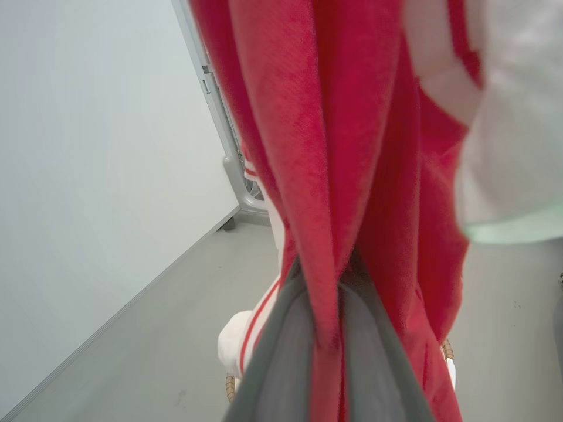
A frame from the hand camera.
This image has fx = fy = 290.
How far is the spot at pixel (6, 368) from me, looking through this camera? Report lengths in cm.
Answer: 53.7 centimeters
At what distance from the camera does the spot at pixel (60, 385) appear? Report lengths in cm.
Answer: 67.4 centimeters
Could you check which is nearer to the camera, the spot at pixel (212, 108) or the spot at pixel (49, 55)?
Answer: The spot at pixel (49, 55)
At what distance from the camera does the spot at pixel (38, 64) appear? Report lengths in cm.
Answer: 51.7 centimeters
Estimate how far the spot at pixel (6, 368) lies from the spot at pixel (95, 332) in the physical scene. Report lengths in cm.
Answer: 15.3 centimeters
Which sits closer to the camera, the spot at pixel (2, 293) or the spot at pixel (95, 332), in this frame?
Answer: The spot at pixel (2, 293)
